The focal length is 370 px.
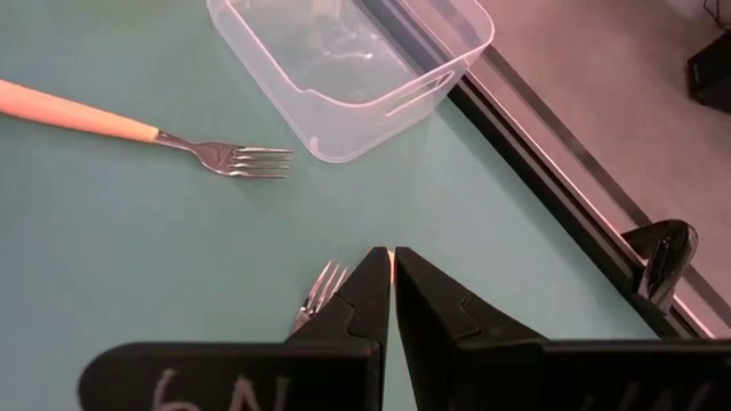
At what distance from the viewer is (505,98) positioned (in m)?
1.51

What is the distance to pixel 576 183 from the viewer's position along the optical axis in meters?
1.41

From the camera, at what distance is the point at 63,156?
0.769 feet

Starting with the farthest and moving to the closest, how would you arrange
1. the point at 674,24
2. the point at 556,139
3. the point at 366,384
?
the point at 674,24 → the point at 556,139 → the point at 366,384

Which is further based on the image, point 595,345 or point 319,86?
point 319,86

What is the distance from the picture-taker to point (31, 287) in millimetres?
204

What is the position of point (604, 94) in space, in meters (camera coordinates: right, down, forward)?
(1.072, -0.479, 1.631)

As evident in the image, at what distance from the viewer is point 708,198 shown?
4.950 feet

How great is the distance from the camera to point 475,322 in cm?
6.5

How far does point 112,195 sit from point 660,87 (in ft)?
7.28

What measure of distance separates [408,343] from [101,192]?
228mm

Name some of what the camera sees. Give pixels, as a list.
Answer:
- clear tub [344, 69]

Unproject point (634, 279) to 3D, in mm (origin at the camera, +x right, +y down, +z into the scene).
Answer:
(197, 56, 266)

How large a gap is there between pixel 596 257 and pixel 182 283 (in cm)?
29.0

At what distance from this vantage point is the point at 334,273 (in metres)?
0.24

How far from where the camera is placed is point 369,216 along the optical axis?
0.26 meters

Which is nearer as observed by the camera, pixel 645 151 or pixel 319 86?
pixel 319 86

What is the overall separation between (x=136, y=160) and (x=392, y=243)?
0.18 m
